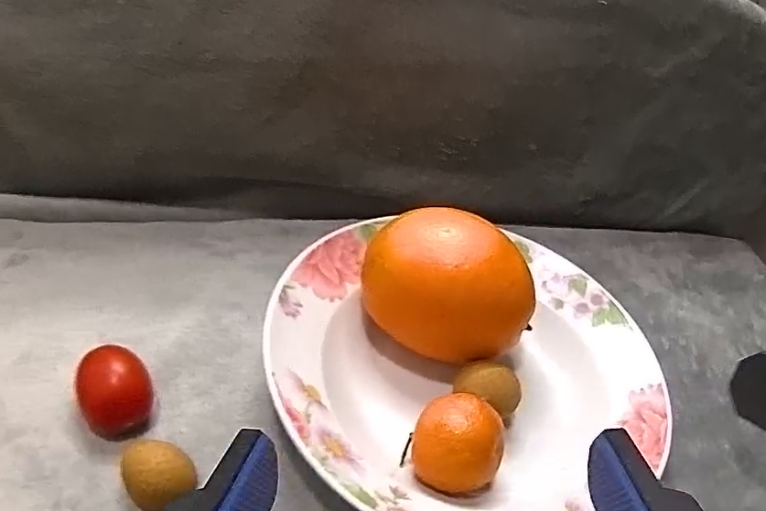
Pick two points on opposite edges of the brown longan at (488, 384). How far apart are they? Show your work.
Physical size: about 2.8 cm
Endpoints: (463, 368), (519, 403)
Size in pixels = sqrt((519 - 463)^2 + (403 - 368)^2) = 66 px
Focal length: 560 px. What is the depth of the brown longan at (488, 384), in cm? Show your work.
Depth = focal length * physical size / size in pixels = 560 * 2.8 / 66 = 23.8 cm
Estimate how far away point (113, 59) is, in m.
0.213
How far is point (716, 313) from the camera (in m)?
0.359
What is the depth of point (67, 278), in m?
0.229
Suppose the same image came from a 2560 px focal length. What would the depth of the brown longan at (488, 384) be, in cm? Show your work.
Depth = focal length * physical size / size in pixels = 2560 * 2.8 / 66 = 108.6 cm
